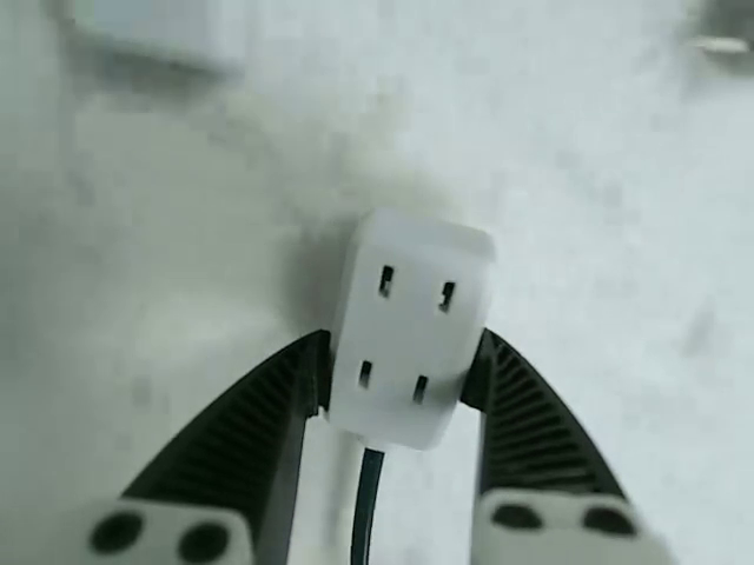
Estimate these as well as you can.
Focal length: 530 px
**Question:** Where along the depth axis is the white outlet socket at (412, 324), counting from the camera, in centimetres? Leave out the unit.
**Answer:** 11.9

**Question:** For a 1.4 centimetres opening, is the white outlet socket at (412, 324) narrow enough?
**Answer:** Nope

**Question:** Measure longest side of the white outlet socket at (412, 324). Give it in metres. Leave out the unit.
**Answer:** 0.056

